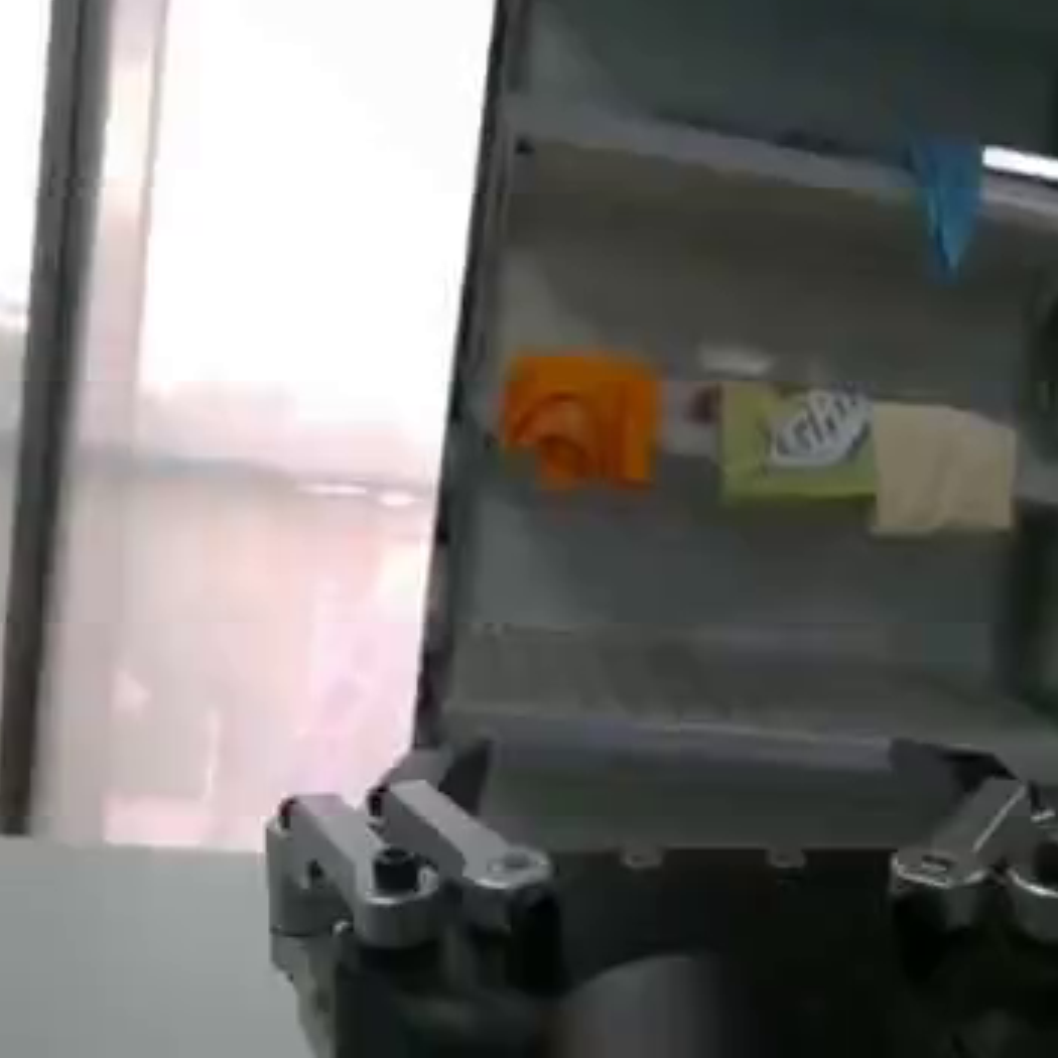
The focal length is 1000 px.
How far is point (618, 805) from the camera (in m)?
1.562
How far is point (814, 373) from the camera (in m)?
1.593
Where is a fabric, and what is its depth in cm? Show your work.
Pixel: (944, 448)
Opposite edges: (944, 406), (944, 530)
Span in the image = 530 - 406 = 124 px
True span ≈ 15.3 cm
Distance = focal length * true span / span in the image = 1000 * 15.3 / 124 = 123.4 cm
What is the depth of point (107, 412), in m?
1.661
